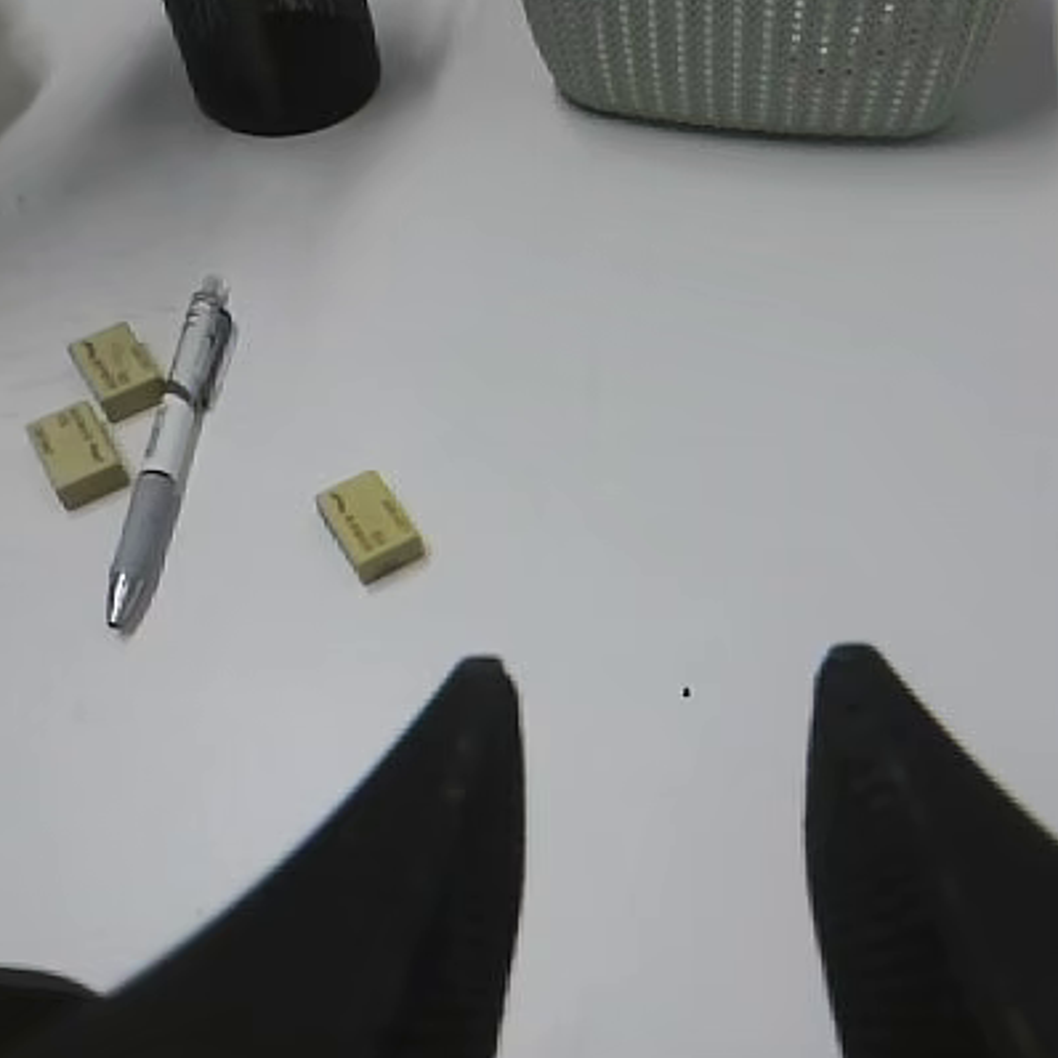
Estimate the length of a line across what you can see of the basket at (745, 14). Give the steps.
True span ≈ 17.4 cm
Edge pixels: (527, 15), (1003, 15)
Apparent span = 1003 - 527 = 476 px
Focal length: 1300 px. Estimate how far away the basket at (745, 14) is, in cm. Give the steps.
Depth = focal length × true span / apparent span = 1300 × 17.4 / 476 = 47.5 cm
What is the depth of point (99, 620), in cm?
38.1
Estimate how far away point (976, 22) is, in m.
0.466
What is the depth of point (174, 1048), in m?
0.064
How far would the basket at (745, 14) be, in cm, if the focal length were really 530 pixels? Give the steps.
Depth = focal length × true span / apparent span = 530 × 17.4 / 476 = 19.4 cm
